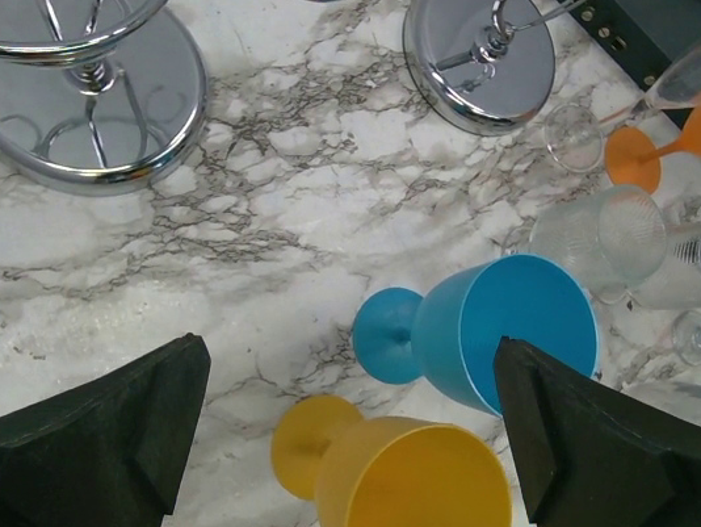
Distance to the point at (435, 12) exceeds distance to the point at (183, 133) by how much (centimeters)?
7.9 cm.
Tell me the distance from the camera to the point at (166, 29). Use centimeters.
The depth is 35.8 cm.
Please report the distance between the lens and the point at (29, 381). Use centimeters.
Roughly 32.0 cm from the viewpoint.
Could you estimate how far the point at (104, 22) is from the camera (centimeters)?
Close to 34.3 cm.
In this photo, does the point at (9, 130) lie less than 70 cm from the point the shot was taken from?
Yes
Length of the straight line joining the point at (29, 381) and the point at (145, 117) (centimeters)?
~18.1 cm
